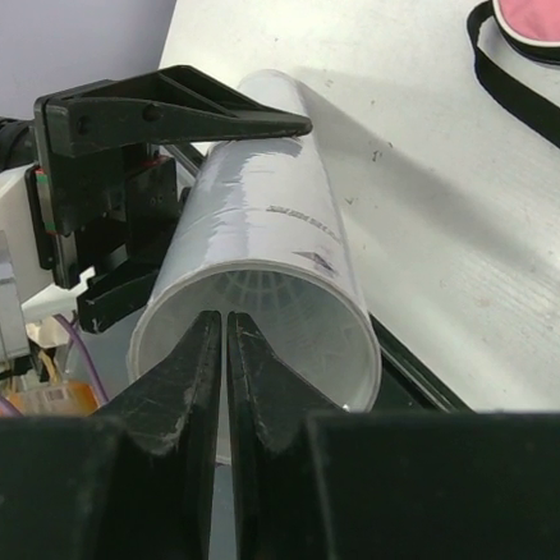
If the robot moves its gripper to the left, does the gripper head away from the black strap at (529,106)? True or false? True.
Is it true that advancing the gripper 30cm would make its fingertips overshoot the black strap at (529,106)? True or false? True.
